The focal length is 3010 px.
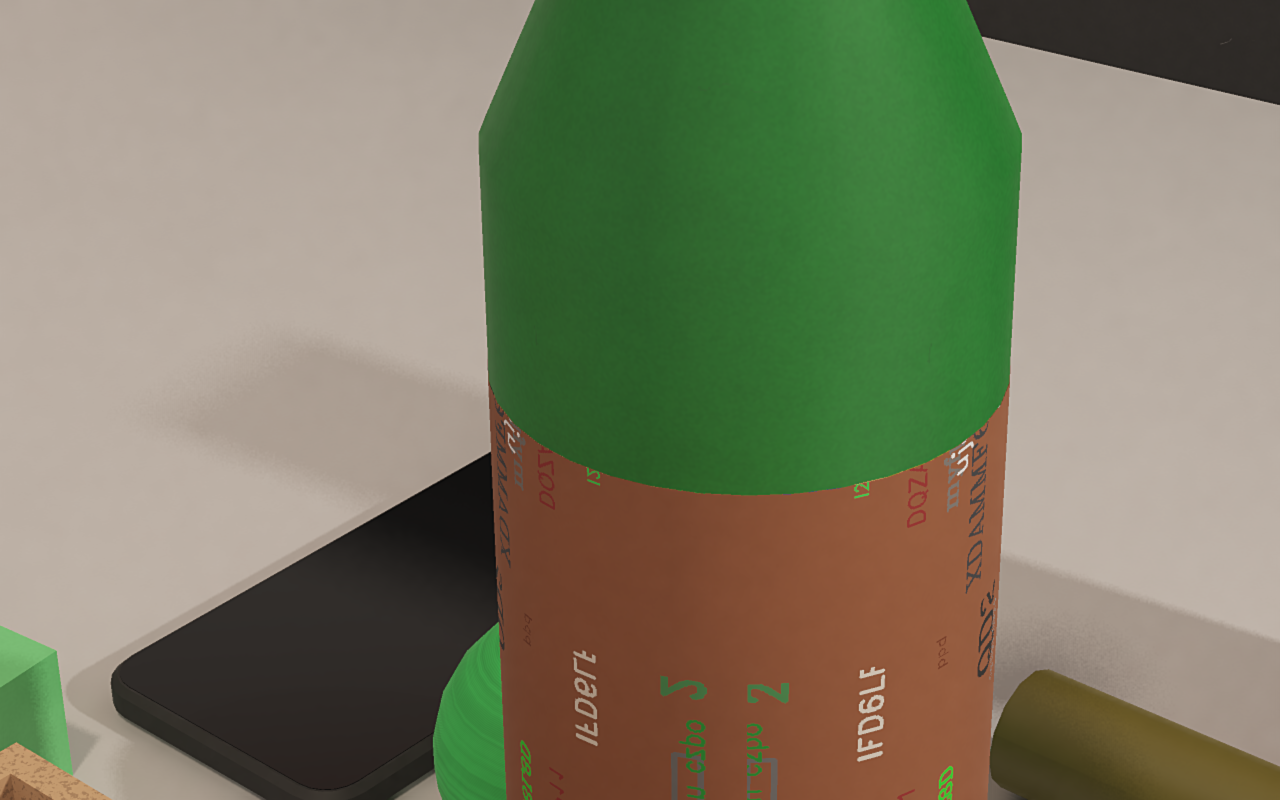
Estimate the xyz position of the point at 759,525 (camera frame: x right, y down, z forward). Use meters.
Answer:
(0.016, 0.017, 0.408)

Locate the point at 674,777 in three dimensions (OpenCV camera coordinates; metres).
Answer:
(0.005, 0.054, 0.432)

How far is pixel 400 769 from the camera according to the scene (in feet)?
1.95

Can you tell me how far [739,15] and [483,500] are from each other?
0.30 meters

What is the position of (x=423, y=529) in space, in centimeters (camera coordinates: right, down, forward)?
(-4.8, 2.9, 66.7)

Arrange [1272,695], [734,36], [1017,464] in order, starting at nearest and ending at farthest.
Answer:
[734,36] → [1272,695] → [1017,464]

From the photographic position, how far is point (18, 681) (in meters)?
0.58

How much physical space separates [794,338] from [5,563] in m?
0.32

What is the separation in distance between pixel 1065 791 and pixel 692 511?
0.19m

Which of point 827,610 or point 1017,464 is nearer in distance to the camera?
point 827,610

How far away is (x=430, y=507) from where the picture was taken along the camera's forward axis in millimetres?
675

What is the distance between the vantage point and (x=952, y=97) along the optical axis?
39.8 centimetres

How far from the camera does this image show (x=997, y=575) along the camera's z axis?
1.464ft

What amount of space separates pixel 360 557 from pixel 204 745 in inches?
2.79

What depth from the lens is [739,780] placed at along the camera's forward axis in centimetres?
43.0

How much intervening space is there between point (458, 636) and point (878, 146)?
26.2cm

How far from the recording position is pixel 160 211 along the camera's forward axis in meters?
0.83

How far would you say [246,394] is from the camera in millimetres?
737

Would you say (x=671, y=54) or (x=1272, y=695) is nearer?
(x=671, y=54)

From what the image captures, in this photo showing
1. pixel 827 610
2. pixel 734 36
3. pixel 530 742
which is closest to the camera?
pixel 734 36

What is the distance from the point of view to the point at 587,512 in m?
0.42

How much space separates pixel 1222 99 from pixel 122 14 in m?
0.34

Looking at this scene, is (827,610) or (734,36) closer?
(734,36)
